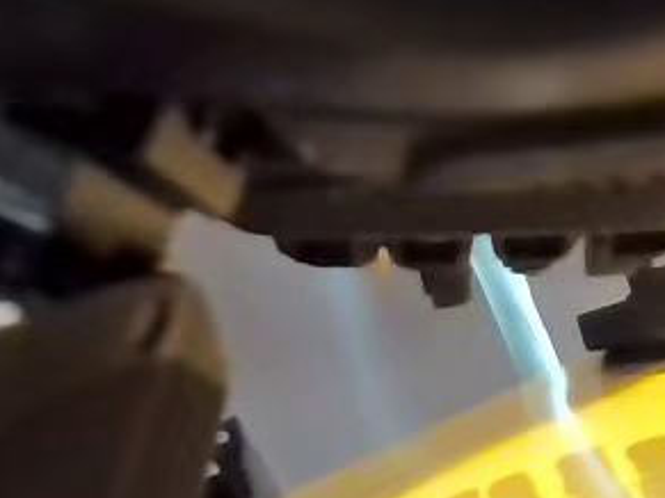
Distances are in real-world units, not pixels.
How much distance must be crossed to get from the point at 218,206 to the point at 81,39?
20mm

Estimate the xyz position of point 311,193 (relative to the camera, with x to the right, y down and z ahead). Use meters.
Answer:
(-0.002, -0.005, 0.071)

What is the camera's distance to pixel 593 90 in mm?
52

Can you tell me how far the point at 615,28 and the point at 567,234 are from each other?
0.113 ft

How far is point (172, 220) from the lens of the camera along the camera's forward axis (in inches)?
2.72

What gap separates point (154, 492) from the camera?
0.211 ft

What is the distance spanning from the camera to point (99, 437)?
0.191 feet

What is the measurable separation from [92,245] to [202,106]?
0.049ft

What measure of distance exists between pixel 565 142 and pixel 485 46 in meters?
0.01

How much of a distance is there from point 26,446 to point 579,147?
0.162 feet

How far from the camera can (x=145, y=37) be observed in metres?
0.05

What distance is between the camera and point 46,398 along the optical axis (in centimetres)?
5.4

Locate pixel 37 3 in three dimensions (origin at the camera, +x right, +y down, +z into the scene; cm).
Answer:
(-2.0, -1.7, 5.5)

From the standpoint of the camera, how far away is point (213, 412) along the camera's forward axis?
71 millimetres

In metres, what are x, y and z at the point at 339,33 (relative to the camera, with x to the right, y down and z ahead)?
(0.001, -0.015, 0.052)

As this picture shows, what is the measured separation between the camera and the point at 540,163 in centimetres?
6.1

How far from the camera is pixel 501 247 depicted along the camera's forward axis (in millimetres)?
97
